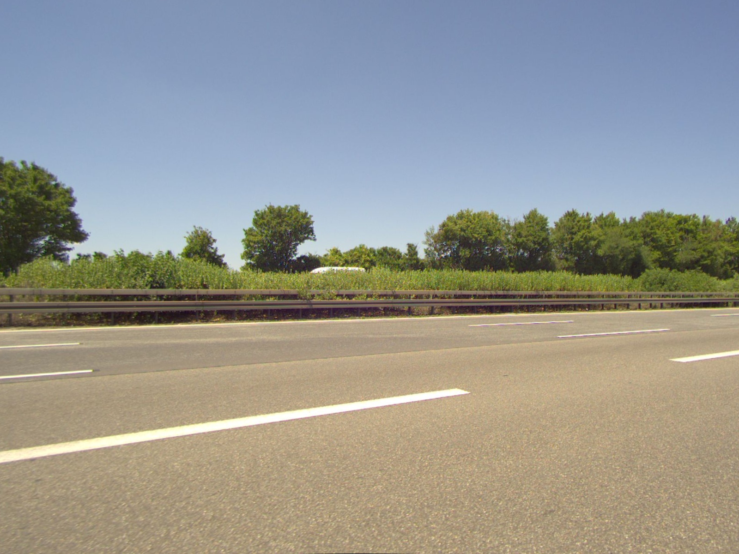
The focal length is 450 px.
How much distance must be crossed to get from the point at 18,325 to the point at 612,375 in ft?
50.5

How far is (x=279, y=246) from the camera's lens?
39571 millimetres

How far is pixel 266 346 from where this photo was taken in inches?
396

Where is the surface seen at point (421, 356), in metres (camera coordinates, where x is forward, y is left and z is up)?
(9.17, -1.05, -1.54)

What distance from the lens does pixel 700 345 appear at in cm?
1147

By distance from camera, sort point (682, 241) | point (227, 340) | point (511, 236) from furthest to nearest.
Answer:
point (682, 241)
point (511, 236)
point (227, 340)

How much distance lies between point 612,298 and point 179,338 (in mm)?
26412

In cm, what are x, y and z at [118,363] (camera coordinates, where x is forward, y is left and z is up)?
(794, 444, -147)

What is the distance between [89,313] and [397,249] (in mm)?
37479

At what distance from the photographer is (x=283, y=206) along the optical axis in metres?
41.7

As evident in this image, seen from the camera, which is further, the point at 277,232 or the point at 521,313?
the point at 277,232

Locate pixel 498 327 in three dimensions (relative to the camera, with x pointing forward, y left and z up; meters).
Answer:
(15.28, -4.31, -1.61)

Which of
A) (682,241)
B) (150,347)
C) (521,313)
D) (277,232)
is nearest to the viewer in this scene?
(150,347)

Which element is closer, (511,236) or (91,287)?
(91,287)

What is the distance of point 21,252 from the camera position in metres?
31.1

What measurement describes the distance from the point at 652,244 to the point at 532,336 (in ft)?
247

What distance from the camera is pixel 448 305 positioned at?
23.1 meters

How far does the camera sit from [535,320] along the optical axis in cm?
1788

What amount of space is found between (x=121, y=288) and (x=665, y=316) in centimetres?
2233

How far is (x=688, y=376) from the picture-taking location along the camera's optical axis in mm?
7680

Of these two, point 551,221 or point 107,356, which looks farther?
point 551,221

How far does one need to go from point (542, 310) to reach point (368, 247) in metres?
26.8

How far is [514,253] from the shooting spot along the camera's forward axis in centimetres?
5930
